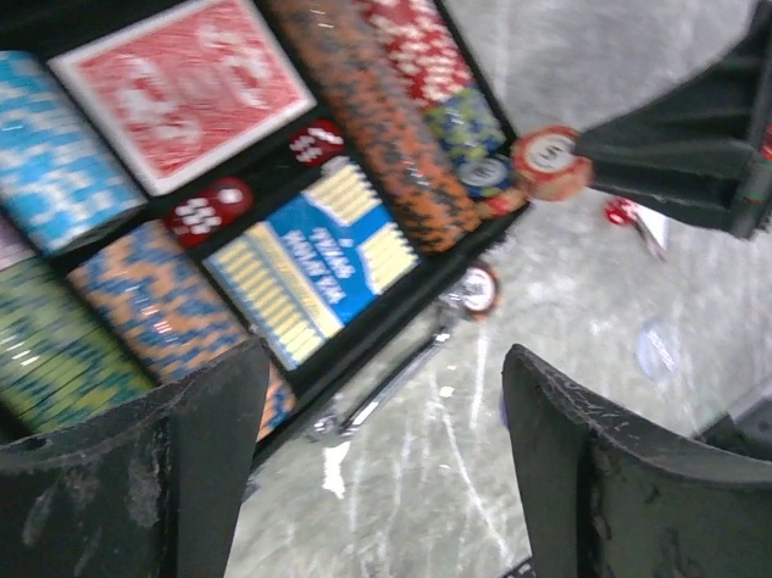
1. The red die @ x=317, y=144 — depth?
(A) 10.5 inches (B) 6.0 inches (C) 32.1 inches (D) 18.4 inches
A
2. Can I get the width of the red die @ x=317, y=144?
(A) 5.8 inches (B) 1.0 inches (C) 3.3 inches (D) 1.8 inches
B
